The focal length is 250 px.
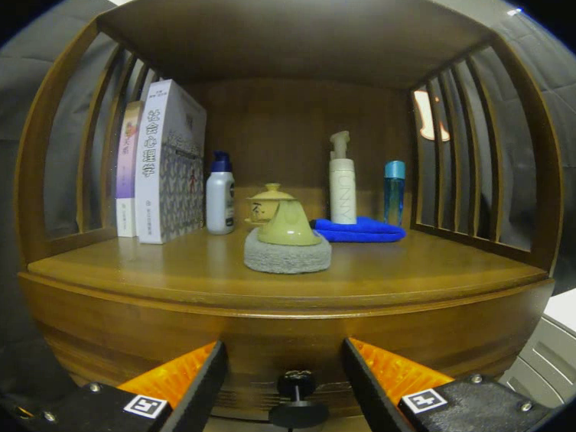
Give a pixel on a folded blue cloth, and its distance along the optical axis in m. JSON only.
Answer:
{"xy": [361, 230], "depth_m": 0.323}

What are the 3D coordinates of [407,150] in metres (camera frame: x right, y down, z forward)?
(0.256, -0.168, 0.481)

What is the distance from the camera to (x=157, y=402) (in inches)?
2.19

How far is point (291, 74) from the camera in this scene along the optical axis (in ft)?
1.452

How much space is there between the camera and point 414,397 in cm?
5.7

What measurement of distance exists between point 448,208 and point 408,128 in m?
0.234

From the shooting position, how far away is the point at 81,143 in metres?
0.216

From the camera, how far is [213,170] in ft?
1.141

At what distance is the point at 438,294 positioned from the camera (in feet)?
0.465

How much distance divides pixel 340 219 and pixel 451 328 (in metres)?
0.276

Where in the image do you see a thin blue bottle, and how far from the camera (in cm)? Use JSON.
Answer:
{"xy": [394, 191], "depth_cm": 38.8}

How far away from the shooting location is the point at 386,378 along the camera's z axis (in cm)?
8.5

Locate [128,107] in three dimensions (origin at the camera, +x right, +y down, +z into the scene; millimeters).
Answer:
(-235, -197, 288)

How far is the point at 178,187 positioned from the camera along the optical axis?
1.057 feet

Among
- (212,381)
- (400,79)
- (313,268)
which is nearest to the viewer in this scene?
(212,381)

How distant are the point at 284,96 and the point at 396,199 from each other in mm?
318

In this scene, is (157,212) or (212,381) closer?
(212,381)

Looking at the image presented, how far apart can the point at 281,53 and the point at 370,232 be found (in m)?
0.378

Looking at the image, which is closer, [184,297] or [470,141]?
[184,297]

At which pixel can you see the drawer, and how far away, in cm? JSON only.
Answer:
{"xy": [242, 352], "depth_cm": 13.1}

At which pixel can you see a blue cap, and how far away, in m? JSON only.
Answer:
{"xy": [221, 165], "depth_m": 0.346}

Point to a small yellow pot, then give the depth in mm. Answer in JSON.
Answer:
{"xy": [268, 204], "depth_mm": 357}

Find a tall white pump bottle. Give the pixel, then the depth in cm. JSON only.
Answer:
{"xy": [342, 179], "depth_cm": 39.6}
